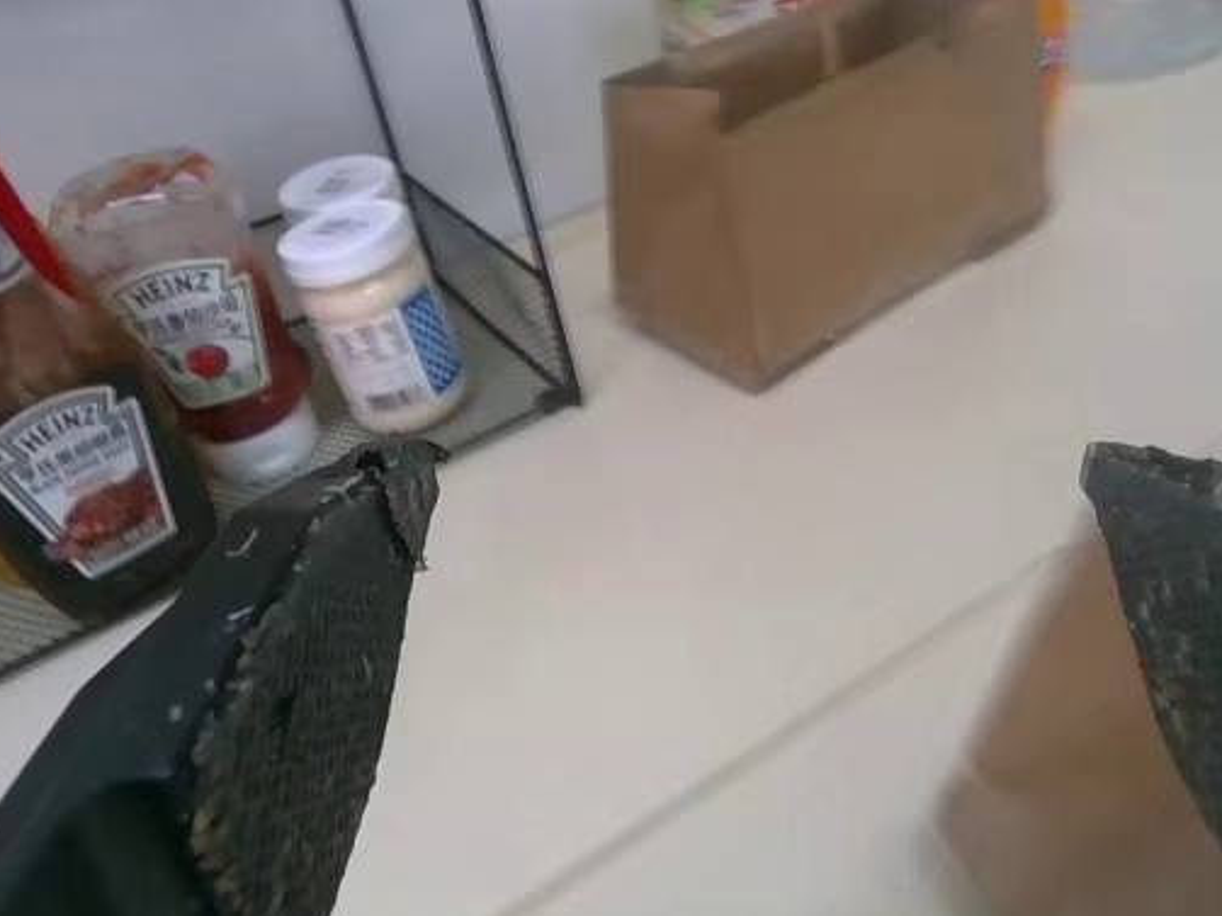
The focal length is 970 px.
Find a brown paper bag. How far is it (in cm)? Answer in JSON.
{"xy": [807, 166], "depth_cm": 40.0}
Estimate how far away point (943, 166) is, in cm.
44.9
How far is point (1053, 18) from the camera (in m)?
0.564
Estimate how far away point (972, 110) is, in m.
0.446
